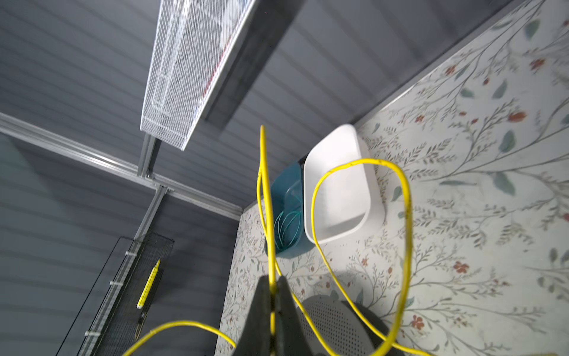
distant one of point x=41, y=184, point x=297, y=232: point x=41, y=184
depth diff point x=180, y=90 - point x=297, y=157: -31.1 centimetres
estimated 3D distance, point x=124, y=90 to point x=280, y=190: 52.0 centimetres
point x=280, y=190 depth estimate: 66.9 centimetres
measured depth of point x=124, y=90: 54.8 centimetres
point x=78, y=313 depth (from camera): 59.2 centimetres
